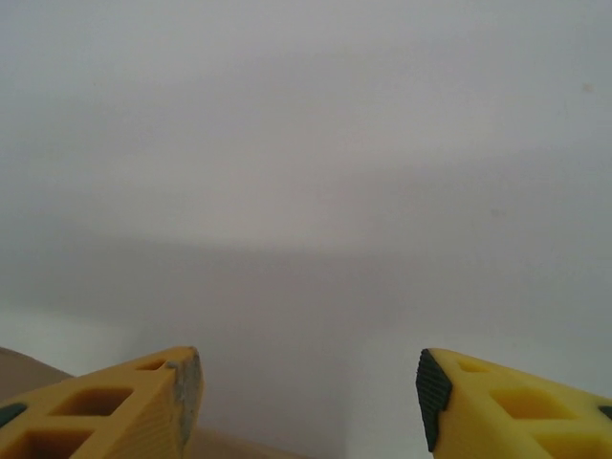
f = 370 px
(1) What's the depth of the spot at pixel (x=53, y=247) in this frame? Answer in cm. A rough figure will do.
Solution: roughly 28cm
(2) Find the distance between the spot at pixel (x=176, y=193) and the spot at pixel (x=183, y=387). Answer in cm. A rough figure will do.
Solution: roughly 21cm
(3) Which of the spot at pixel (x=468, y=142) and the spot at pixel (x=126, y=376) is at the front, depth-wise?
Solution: the spot at pixel (x=126, y=376)
